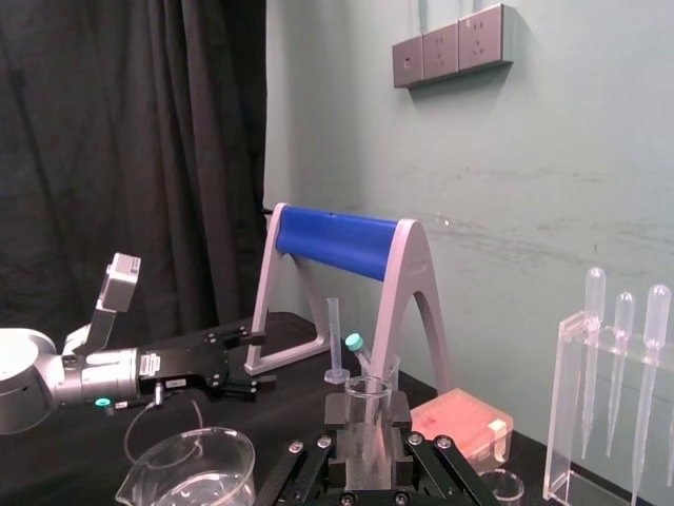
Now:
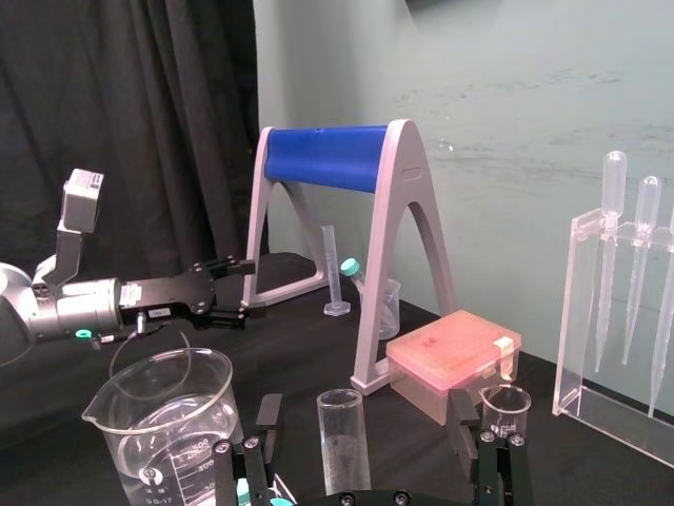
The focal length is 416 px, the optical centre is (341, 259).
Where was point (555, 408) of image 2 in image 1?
[545, 492]
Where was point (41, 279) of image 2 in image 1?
[71, 351]
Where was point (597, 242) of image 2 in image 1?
[581, 345]
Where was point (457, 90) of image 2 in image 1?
[454, 172]
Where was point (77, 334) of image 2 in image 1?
[97, 403]
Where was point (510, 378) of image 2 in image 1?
[503, 459]
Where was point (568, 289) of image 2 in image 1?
[556, 383]
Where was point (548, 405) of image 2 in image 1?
[539, 489]
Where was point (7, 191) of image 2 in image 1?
[17, 237]
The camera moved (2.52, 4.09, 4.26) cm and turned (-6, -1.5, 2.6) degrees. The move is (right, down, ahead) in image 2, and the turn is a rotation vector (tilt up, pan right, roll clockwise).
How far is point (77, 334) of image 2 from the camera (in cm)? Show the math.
In image 1: (97, 403)
Lens distortion: small
Corrected for the turn = (97, 403) rotated by (6, 1.5, -2.6) degrees = (124, 364)
Parallax in x = 124 - 77 = 47 px
Pixels from centre = 124 - 341 = -217 px
Depth = (focal length * move right - pixels from centre * move ahead) / parallax = (416 * 2.52 - (-217) * 4.26) / 47 = (1048.32 - (-924.42)) / 47 = 1972.74 / 47 = 42.0 cm
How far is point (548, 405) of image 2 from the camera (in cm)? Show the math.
In image 1: (539, 489)
Lens distortion: small
Corrected for the turn = (539, 489) rotated by (6, 1.5, -2.6) degrees = (551, 429)
Parallax in y = 429 - 405 = 24 px
Pixels from centre = 429 - 259 = 170 px
Depth = (focal length * move down - pixels from centre * move ahead) / parallax = (416 * 4.09 - 170 * 4.26) / 24 = (1701.44 - 724.2) / 24 = 977.24 / 24 = 40.7 cm
